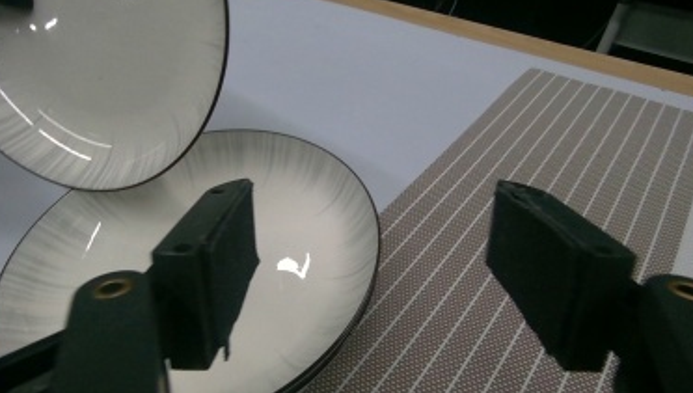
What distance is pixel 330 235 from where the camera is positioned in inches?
8.78

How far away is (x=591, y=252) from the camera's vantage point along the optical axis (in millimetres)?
71

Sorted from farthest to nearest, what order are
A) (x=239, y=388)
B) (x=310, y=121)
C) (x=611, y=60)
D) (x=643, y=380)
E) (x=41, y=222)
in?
(x=611, y=60) > (x=310, y=121) > (x=41, y=222) > (x=239, y=388) > (x=643, y=380)

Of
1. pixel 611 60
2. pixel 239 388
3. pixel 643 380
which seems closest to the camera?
pixel 643 380

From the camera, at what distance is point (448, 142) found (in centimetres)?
31.1

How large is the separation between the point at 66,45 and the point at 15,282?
127 mm

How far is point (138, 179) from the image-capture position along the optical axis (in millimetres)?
207

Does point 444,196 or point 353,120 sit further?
point 353,120

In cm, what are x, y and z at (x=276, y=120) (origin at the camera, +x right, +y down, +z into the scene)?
(-5.9, -6.4, 33.9)

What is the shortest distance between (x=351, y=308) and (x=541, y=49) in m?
0.43

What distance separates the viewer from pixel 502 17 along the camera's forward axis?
1626 mm

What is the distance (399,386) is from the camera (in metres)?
0.18

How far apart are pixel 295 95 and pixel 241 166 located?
5.15 inches

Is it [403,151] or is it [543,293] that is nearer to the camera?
[543,293]

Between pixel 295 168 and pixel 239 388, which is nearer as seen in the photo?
pixel 239 388

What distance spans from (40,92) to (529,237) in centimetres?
25.7

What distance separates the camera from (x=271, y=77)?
0.39 m

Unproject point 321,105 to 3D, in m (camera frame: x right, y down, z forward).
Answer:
(-0.022, -0.080, 0.355)

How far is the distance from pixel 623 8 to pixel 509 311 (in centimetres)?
156.1

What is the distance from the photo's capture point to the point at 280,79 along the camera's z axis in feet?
1.28

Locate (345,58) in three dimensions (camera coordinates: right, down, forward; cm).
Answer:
(-0.1, -14.3, 41.9)

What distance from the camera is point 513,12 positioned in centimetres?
158.3

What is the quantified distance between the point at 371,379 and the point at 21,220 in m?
0.24
